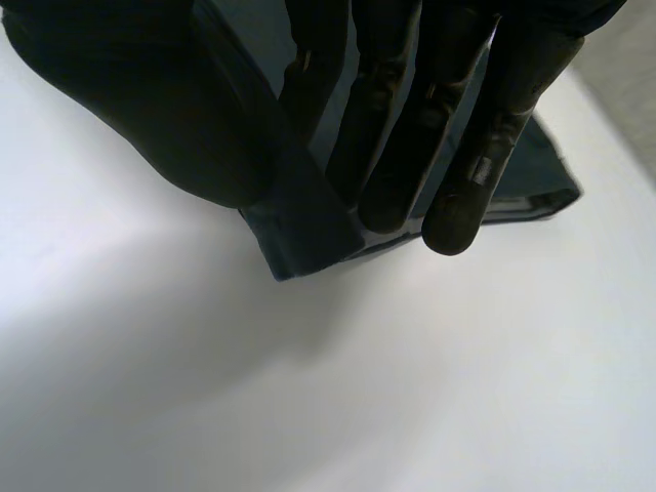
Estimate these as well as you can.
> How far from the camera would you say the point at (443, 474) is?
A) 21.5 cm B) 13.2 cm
A
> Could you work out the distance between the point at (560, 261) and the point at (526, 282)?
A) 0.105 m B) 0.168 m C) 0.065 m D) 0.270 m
C
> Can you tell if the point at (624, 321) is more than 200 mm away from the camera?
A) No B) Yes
B
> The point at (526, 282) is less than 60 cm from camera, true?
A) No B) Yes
B
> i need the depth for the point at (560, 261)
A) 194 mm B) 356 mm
B
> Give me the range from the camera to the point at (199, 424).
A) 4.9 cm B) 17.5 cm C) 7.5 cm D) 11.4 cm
B
